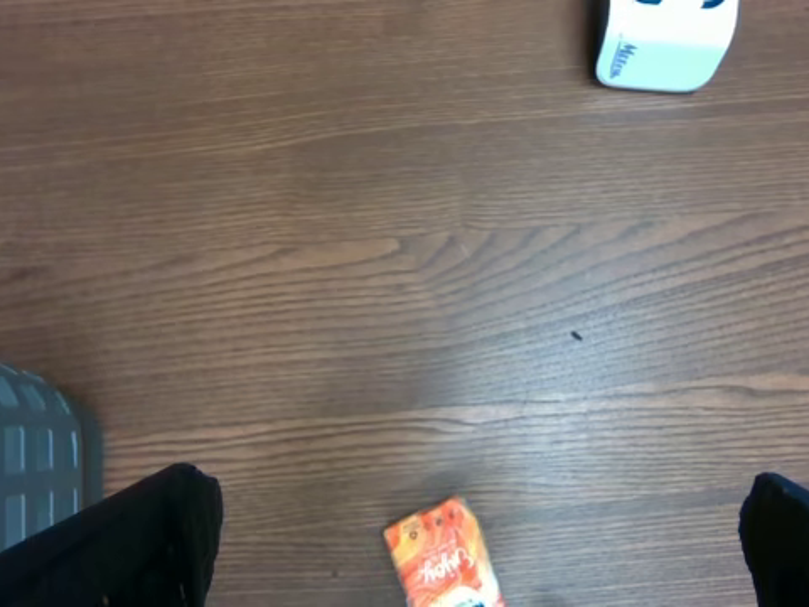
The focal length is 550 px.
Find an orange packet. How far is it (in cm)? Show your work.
Pixel: (445, 557)
Opposite edges: (399, 578), (485, 549)
Size in pixels = √((485 - 399)² + (578 - 549)²) = 91 px
True size ≈ 5.3 cm
Depth = focal length × true size / size in pixels = 550 × 5.3 / 91 = 32.0 cm
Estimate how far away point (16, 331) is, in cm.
37.3
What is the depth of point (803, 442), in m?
0.37
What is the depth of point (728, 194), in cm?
41.2
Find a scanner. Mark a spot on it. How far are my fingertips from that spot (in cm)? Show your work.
Where the fingertips would meet: at (469, 499), depth ≈ 9.5 cm
Scanner: at (666, 41), depth ≈ 38.3 cm
Ahead = object depth - fingertip depth = 38.3 - 9.5 = 28.8 cm
Right of the fingertips ≈ 13.5 cm
Down from the fingertips ≈ -21.9 cm
Straight-line distance = √(ahead² + right² + down²) = √(28.8² + 13.5² + (-21.9)²) = 38.6 cm
